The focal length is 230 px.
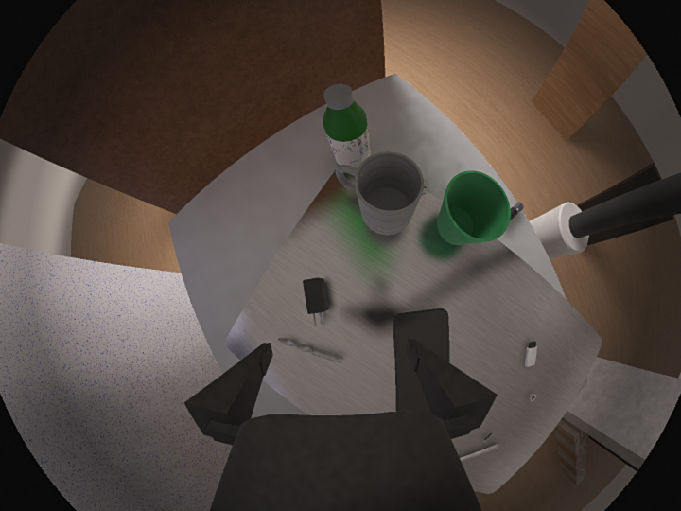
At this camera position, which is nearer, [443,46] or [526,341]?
[526,341]

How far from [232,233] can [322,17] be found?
40.1 centimetres

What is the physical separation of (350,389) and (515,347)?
0.260 meters

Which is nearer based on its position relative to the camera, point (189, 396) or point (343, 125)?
point (343, 125)

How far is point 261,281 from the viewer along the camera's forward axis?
33.5 centimetres

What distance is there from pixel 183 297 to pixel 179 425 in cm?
38.0

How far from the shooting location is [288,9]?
189 millimetres

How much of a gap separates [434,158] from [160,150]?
47.5 cm

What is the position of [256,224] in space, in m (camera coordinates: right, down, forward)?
(-0.136, -0.050, 0.352)

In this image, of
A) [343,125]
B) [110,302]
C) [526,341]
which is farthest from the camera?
[110,302]

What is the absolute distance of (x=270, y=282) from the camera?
0.332m

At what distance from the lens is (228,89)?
0.905 feet

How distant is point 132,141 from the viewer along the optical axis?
0.763 feet

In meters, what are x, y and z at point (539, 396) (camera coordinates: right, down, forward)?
(0.340, 0.241, 0.229)

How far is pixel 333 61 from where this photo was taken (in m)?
0.324

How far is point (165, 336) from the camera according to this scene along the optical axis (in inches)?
17.17

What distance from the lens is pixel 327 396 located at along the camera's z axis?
0.294m
